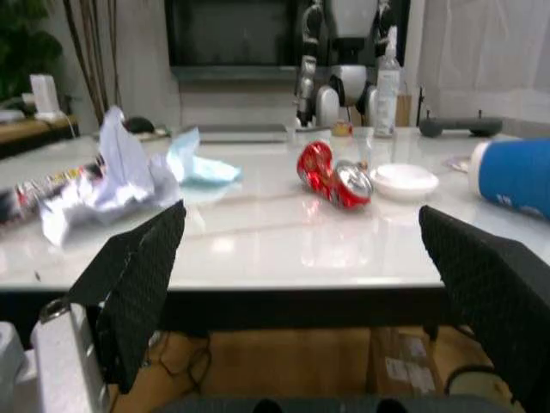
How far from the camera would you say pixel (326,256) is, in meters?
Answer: 0.27 metres
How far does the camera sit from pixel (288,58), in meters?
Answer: 2.35 metres
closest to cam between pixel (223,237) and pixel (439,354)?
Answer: pixel (223,237)
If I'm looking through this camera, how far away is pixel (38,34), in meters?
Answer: 2.17 metres
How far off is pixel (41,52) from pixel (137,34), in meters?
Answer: 0.71 metres
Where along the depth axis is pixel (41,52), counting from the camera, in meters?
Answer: 2.13 metres
